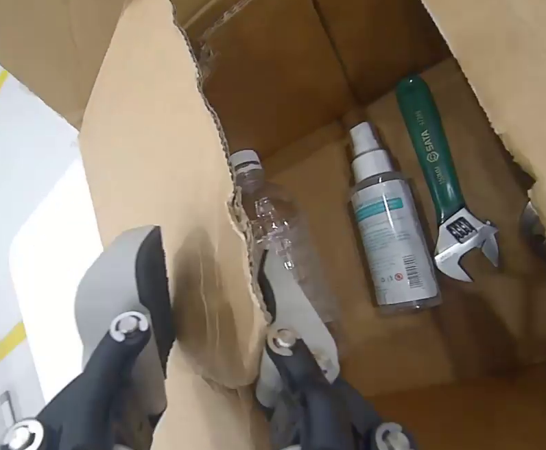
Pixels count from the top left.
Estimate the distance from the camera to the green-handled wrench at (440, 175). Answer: 0.248 m
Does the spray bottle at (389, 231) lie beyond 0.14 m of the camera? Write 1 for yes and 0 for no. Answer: 1
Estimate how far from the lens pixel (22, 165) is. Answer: 1.571 m
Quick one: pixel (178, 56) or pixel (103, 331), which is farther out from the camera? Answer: pixel (178, 56)
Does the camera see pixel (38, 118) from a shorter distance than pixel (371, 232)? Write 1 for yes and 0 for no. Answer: 0
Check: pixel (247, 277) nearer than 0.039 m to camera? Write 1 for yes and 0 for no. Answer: 0
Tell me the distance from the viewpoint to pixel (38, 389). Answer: 1.348 m
